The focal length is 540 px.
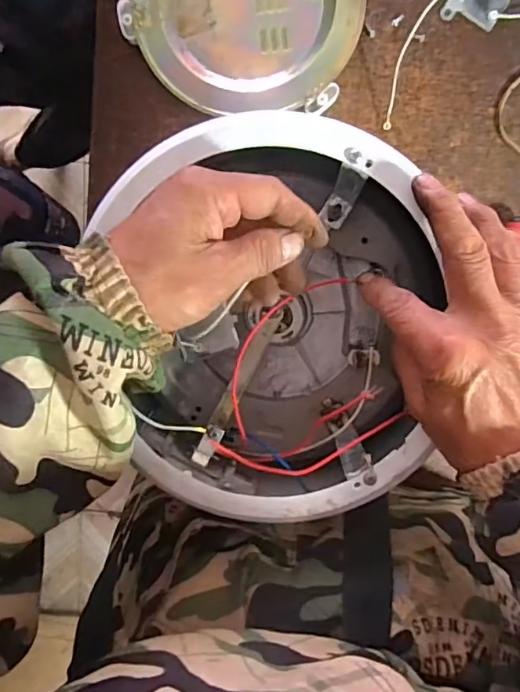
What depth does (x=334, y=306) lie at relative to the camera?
0.393 metres

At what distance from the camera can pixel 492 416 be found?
0.272 meters

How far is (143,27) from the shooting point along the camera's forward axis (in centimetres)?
47.4

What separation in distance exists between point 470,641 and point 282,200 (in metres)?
0.290

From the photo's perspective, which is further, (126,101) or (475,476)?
(126,101)

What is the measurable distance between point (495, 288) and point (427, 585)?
7.84 inches

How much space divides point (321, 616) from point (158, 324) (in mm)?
207

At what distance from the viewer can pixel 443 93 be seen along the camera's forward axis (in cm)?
48.0

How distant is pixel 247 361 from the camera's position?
14.89 inches

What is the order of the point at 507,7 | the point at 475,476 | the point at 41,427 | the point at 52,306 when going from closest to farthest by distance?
the point at 52,306 → the point at 41,427 → the point at 475,476 → the point at 507,7

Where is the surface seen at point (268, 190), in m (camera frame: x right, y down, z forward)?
(0.005, -0.082, 0.278)

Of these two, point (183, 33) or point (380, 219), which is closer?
point (380, 219)

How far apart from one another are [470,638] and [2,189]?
44.4 cm

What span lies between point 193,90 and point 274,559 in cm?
39.7

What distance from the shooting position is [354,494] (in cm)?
33.6

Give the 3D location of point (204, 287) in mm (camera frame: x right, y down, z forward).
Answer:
(-27, -29, 262)

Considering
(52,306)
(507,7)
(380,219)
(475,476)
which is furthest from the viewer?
(507,7)

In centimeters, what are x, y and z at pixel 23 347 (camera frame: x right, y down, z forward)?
(-10.4, 0.0, 24.3)

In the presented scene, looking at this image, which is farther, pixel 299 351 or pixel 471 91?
pixel 471 91

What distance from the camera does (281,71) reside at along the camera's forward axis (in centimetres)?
47.4

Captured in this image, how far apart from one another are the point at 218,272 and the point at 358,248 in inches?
5.64

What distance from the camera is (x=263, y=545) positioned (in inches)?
14.75

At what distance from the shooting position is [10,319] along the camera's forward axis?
24.5 centimetres
